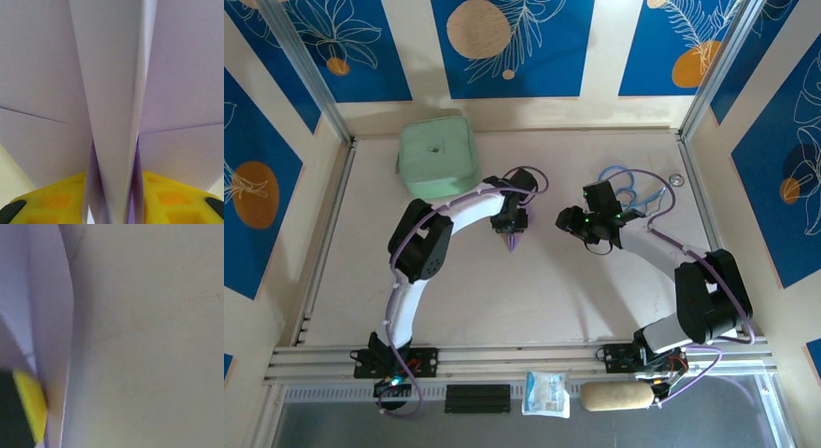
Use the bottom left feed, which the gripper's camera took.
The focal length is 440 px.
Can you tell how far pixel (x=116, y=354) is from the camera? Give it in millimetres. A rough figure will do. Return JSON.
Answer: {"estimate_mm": 206}
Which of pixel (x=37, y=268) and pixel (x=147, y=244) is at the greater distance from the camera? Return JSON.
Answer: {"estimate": "pixel (x=37, y=268)"}
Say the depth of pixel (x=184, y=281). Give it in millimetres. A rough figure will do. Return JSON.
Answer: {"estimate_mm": 181}
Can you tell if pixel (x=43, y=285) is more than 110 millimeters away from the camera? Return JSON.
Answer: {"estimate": true}
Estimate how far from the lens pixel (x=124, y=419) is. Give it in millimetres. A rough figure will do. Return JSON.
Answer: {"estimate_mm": 204}
